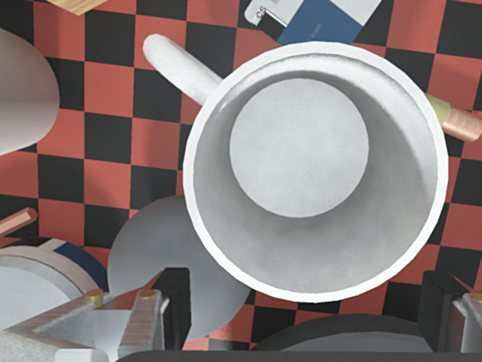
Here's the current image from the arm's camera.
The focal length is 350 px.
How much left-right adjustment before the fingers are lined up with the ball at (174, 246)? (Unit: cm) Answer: Best guess: 5.1 cm to the left.
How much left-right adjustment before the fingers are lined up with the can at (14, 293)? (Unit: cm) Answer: Best guess: 14.2 cm to the left.
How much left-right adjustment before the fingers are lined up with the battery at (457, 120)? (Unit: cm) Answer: Best guess: 8.2 cm to the right.
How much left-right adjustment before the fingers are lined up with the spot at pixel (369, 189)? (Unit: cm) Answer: Best guess: 3.6 cm to the right.
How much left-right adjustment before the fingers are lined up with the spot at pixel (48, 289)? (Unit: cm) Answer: Best guess: 12.5 cm to the left.
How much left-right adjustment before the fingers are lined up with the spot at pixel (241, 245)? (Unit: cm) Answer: Best guess: 2.4 cm to the left.
